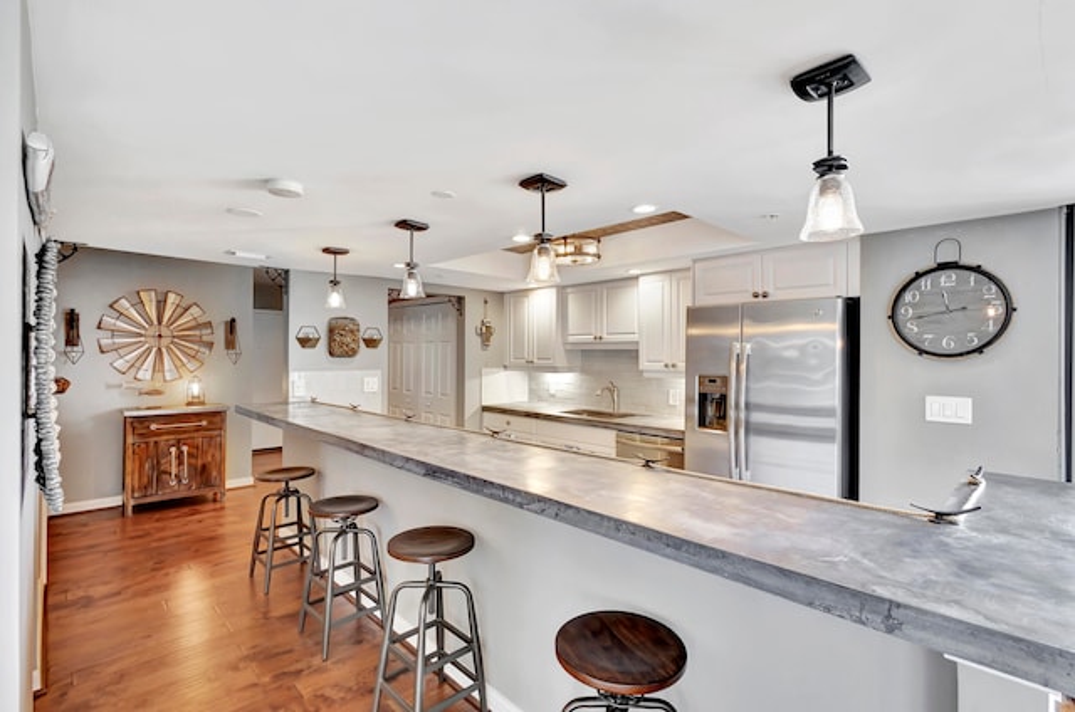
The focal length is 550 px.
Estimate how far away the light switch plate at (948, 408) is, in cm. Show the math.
Edges: (924, 409), (973, 411)
Actual size ≈ 26.2 cm
Size in the image = √((973 − 924)² + (411 − 409)²) = 49 px
Distance from the camera = focal length × actual size / size in the image = 550 × 26.2 / 49 = 294.1 cm
